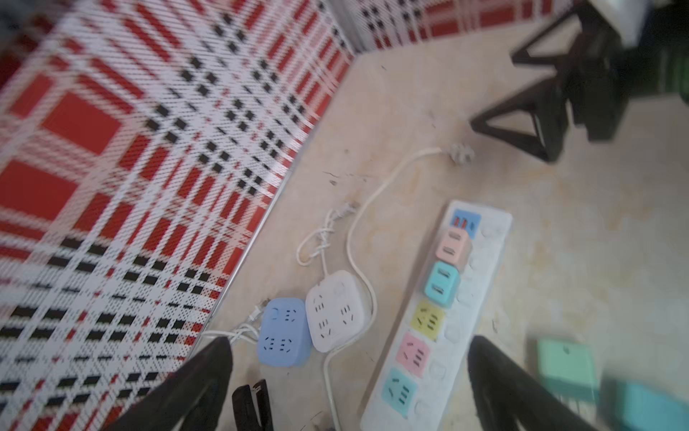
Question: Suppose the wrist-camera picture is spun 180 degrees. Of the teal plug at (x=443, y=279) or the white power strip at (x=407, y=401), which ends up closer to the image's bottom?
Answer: The teal plug.

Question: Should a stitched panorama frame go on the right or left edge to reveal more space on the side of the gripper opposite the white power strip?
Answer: Left.

